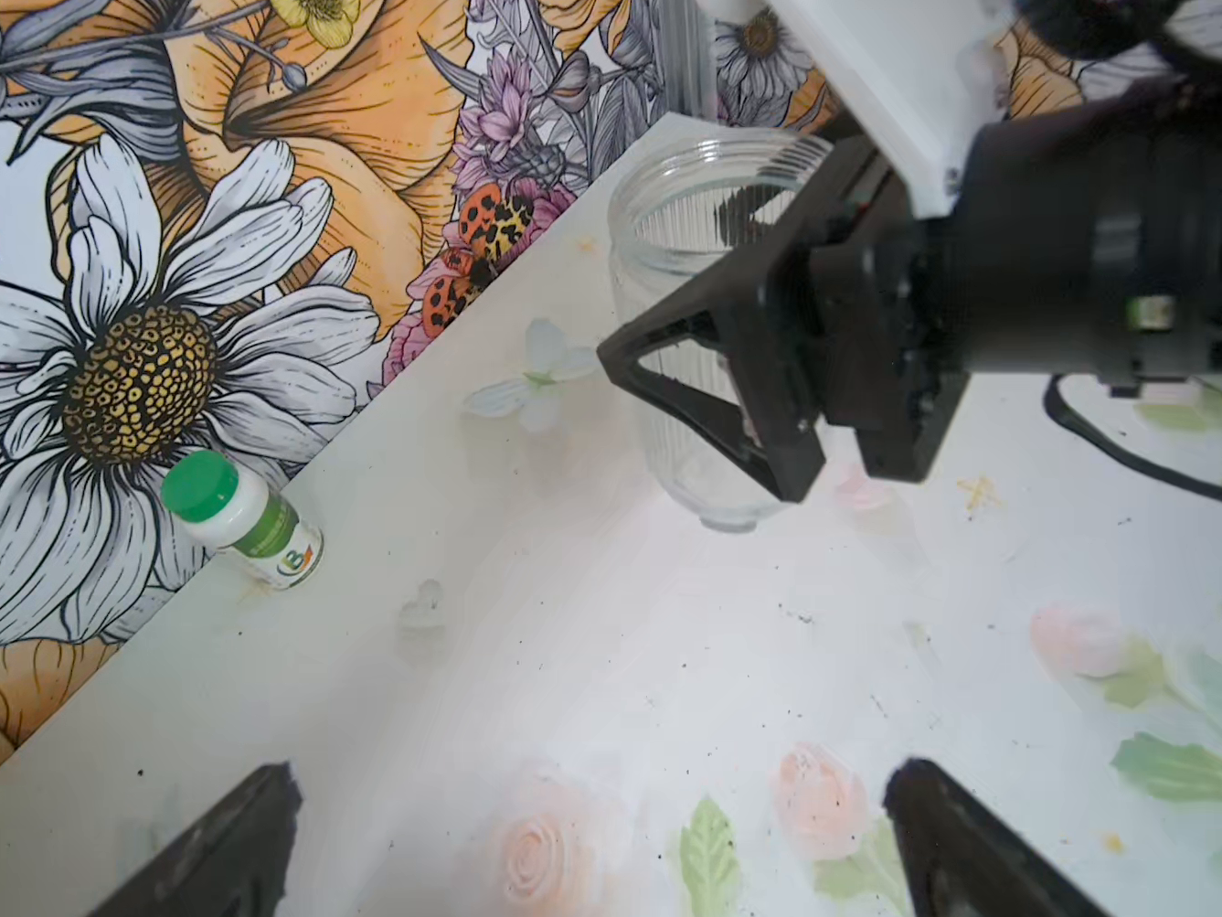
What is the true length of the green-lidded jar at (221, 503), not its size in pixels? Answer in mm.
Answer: About 105 millimetres.
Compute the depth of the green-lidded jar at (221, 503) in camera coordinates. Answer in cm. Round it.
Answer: About 37 centimetres.
